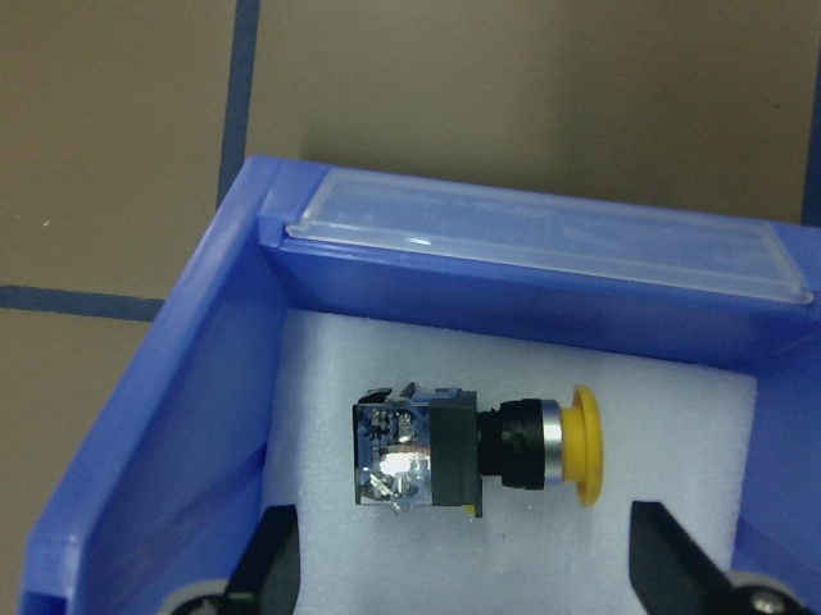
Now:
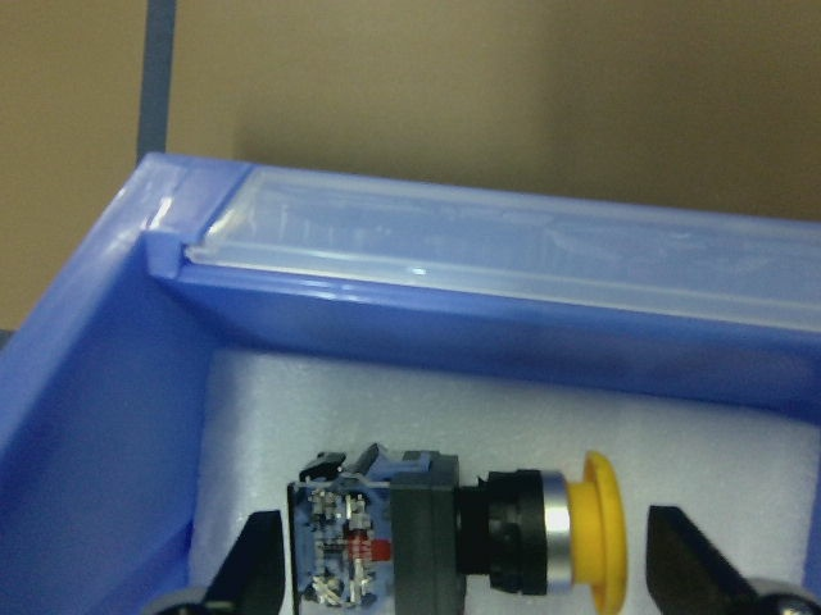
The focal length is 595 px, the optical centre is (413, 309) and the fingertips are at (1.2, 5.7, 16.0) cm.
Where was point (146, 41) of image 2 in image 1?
[231, 65]
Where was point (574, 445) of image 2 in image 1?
[566, 386]
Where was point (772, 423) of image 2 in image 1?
[720, 374]
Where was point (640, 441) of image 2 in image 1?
[617, 385]
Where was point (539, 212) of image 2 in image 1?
[545, 206]
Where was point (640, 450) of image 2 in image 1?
[617, 392]
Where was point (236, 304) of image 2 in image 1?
[316, 270]
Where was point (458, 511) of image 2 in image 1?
[479, 426]
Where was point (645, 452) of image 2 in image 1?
[620, 394]
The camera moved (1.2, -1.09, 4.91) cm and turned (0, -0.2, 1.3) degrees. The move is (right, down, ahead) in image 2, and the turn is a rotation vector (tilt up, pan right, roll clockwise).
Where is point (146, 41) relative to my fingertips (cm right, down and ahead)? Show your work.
Same point in image 1: (231, 65)
Lens distortion: small
Corrected for the turn = (231, 65) rotated by (0, 0.2, -1.3) degrees = (228, 69)
Disparity in x = 228 - 146 = 82 px
Pixels from centre = 228 - 413 = -185 px
Depth = (focal length · move right - pixels from centre · move ahead) / disparity = (595 · 1.2 - (-185) · 4.91) / 82 = (714 - (-908.35)) / 82 = 1622.35 / 82 = 19.8 cm
Right of the camera = (x - centre x) · depth / focal length = (146 - 413) · 19.8 / 595 = -8.9 cm
Down from the camera = (y - centre y) · depth / focal length = (41 - 309) · 19.8 / 595 = -8.9 cm
Offset = (right, down, depth) - fingertips = (-8.9, -8.9, 19.8) - (1.2, 5.7, 16.0) = (-10.1, -14.6, 3.8) cm
Between the fingers? no
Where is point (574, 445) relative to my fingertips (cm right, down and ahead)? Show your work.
Same point in image 1: (566, 386)
Lens distortion: small
Corrected for the turn = (566, 386) rotated by (0, 0.2, -1.3) degrees = (570, 383)
Disparity in y = 383 - 445 = -62 px
Pixels from centre = 383 - 309 = 74 px
Depth = (focal length · move down - pixels from centre · move ahead) / disparity = (595 · (-1.09) - 74 · 4.91) / (-62) = (-648.55 - 363.34) / (-62) = -1011.89 / (-62) = 16.3 cm
Right of the camera = (x - centre x) · depth / focal length = (574 - 413) · 16.3 / 595 = 4.4 cm
Down from the camera = (y - centre y) · depth / focal length = (445 - 309) · 16.3 / 595 = 3.7 cm
Offset = (right, down, depth) - fingertips = (4.4, 3.7, 16.3) - (1.2, 5.7, 16.0) = (3.2, -2.0, 0.3) cm
Between the fingers? no
